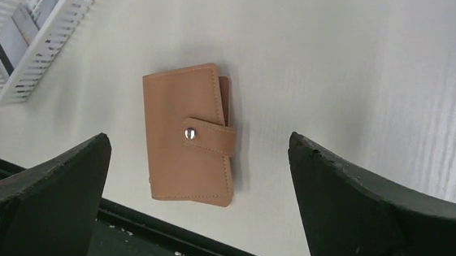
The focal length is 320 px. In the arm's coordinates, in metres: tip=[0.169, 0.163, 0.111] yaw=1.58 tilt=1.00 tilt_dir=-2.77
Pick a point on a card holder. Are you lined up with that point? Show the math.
Card holder: at (189, 136)
Where the gripper would land if it went straight down: (267, 128)
Offset right in the image ~ -0.055 m
Offset up in the image ~ -0.006 m
Image right, in the arm's axes = (cos(yaw), sin(yaw)) = (cos(1.58), sin(1.58)) = (-0.009, 1.000)
Image up, in the arm's axes = (-sin(yaw), cos(yaw)) = (-1.000, -0.009)
Move = offset right * image right + offset up * image up = -0.055 * (-0.009, 1.000) + (-0.006) * (-1.000, -0.009) = (0.006, -0.055) m
New position = tip + move = (0.169, 0.163) + (0.006, -0.055) = (0.175, 0.108) m
Distance to move = sqrt(0.006**2 + (-0.055)**2) = 0.055 m
Lined up (within 0.02 m)? 0.055 >= 0.02, so no
